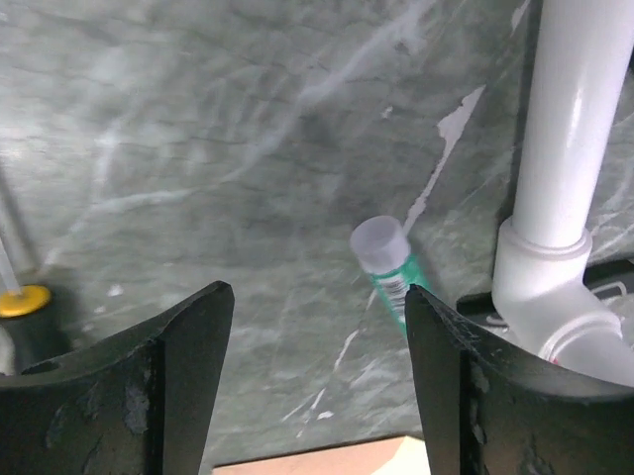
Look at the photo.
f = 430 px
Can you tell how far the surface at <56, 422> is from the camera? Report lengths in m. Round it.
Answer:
0.06 meters
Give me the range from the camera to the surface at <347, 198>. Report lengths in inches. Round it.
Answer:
6 inches
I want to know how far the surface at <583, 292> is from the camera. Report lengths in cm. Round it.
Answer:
15 centimeters
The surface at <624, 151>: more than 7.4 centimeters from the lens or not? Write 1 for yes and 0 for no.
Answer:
1
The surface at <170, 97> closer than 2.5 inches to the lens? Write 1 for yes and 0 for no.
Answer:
0
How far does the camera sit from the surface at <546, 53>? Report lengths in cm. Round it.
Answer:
12 centimeters
